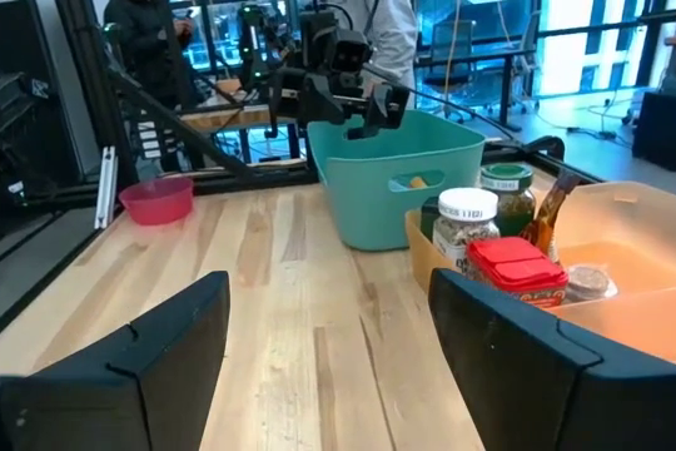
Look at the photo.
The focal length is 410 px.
Work out how far the gripper fingertips are from the green-lidded jar at x=506, y=177.
about 31.7 centimetres

How far in front of the tool tip does the red box at x=511, y=264 sit along the gripper's pointing direction, ignoring sideways offset?
about 15.3 centimetres

Checking alignment with the red box at x=511, y=264: does the arm go left or right?
right

